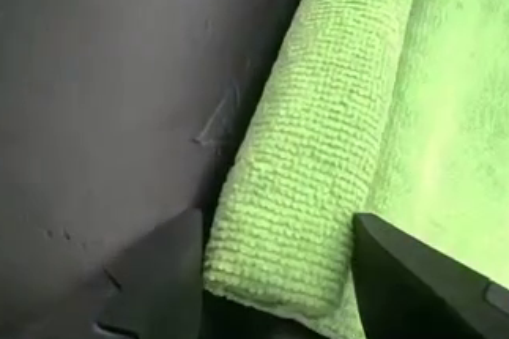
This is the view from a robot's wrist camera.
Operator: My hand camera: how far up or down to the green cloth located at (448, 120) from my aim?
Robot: up: 0.8 cm
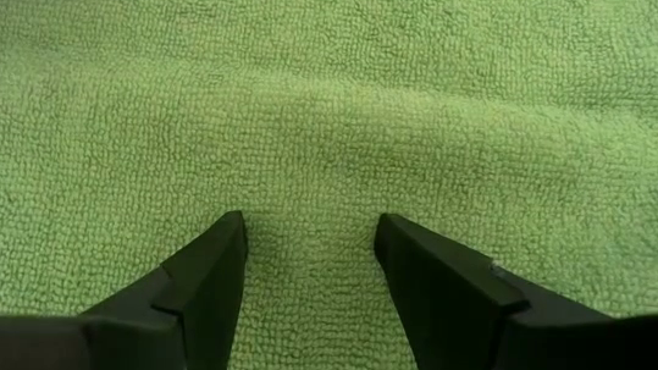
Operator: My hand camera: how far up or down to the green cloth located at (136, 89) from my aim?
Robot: up: 3.6 cm
